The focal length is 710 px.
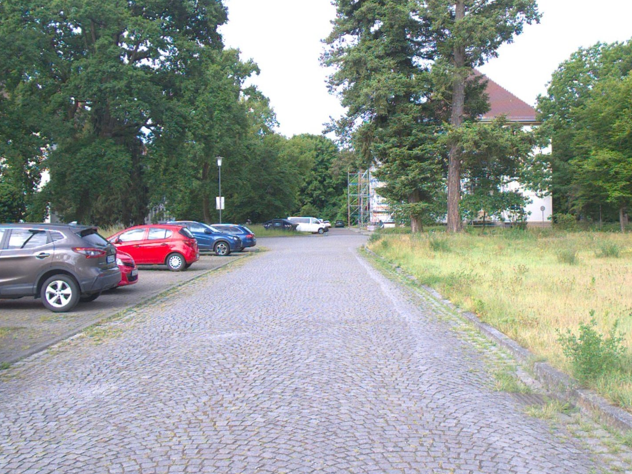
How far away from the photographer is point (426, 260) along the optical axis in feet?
75.7

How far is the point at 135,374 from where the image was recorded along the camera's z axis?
25.4 ft

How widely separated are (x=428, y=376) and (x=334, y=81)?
127 ft

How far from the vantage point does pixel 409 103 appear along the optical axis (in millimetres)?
46154

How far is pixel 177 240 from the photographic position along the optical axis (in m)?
24.0

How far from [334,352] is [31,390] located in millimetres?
3289

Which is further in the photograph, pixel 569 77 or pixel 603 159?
pixel 569 77

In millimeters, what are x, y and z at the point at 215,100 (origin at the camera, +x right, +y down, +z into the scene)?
(-7609, -9907, 54492)

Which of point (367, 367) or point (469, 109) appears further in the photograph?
point (469, 109)

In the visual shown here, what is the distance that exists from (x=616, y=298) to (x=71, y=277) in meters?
9.95

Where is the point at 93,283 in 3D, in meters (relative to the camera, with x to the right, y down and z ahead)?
(-4.14, 0.82, 13.58)

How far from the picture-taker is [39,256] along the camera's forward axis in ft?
44.2

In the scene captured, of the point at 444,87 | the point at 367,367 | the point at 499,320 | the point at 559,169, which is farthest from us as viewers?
the point at 559,169

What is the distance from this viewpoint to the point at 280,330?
10.4m

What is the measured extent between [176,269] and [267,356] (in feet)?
52.7

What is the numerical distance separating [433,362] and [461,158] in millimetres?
36199

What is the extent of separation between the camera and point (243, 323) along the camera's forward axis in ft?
37.0

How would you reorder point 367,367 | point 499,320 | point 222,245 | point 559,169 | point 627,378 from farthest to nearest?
point 559,169 → point 222,245 → point 499,320 → point 367,367 → point 627,378

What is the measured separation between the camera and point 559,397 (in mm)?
6645

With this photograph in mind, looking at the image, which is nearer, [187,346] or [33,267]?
[187,346]

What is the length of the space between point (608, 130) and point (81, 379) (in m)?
50.1

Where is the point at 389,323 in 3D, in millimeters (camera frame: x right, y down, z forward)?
(1150, 1283, 11062)

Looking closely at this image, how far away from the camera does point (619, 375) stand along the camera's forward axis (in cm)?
633
